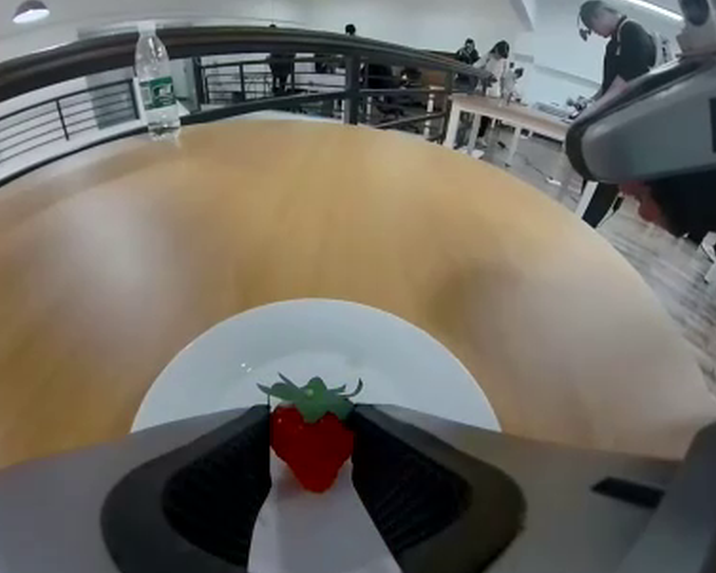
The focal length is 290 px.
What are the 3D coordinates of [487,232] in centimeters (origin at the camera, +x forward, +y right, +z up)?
(26.1, 12.2, 4.9)

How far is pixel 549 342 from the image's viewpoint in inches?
6.62

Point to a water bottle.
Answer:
[152, 80]

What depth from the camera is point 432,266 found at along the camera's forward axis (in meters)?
0.212

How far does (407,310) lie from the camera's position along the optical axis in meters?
0.177

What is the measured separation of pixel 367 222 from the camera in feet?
0.818

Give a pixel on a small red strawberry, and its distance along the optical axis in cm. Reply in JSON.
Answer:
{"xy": [314, 443], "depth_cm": 9.9}

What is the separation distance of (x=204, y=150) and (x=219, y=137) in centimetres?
8.6

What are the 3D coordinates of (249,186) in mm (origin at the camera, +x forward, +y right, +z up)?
(287, -117, 110)

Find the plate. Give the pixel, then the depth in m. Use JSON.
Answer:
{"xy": [329, 342], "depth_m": 0.147}

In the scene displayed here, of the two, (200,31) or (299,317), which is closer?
(299,317)

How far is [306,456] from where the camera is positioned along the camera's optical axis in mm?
99

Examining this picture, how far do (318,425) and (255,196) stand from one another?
0.785 ft

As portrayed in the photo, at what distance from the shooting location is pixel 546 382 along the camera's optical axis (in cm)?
14.7

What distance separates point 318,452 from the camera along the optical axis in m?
0.099

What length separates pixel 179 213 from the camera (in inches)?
9.17

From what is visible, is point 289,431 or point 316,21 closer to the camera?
point 289,431

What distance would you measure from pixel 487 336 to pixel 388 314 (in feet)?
0.206

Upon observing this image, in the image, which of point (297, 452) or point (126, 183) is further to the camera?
point (126, 183)

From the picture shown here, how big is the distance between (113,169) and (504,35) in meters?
7.025
